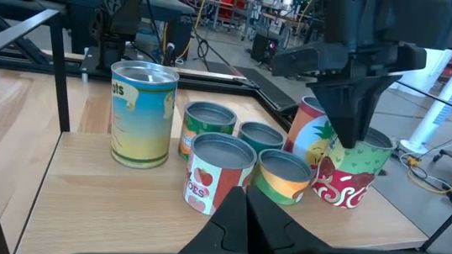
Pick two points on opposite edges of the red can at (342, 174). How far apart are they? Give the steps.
Actual size ≈ 9.8 cm
Edges: (325, 200), (373, 129)
Apparent size = √((373 − 325)² + (200 − 129)²) = 86 px
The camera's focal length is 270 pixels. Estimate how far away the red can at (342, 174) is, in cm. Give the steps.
Depth = focal length × actual size / apparent size = 270 × 9.8 / 86 = 30.8 cm
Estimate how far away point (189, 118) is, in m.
0.31
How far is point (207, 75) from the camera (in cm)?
74.6
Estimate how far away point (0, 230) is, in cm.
15.0
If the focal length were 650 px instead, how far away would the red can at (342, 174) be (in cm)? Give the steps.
Depth = focal length × actual size / apparent size = 650 × 9.8 / 86 = 74.1 cm
